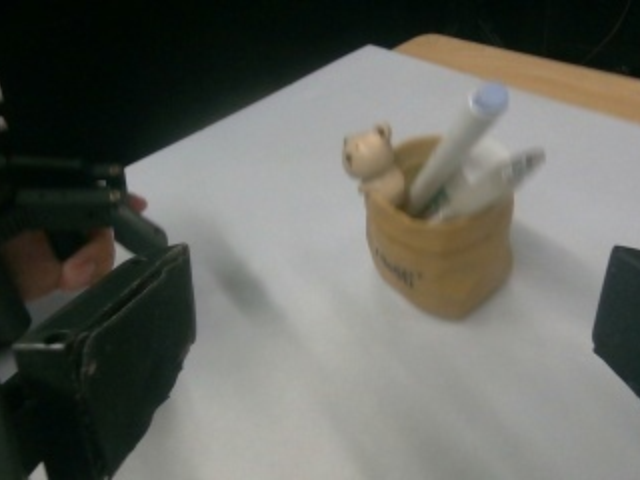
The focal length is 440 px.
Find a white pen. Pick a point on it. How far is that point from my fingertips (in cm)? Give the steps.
Where the fingertips would meet: pixel (383, 265), depth ≈ 11.2 cm
White pen: pixel (467, 195), depth ≈ 18.8 cm
Ahead = object depth - fingertip depth = 18.8 - 11.2 = 7.6 cm
Right of the fingertips ≈ 4.2 cm
Down from the fingertips ≈ -2.6 cm
Straight-line distance = √(ahead² + right² + down²) = √(7.6² + 4.2² + (-2.6)²) = 9.1 cm
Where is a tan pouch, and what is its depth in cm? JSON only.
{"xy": [443, 261], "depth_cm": 21.2}
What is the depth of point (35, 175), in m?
0.222
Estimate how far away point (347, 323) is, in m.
0.264
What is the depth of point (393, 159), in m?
0.220
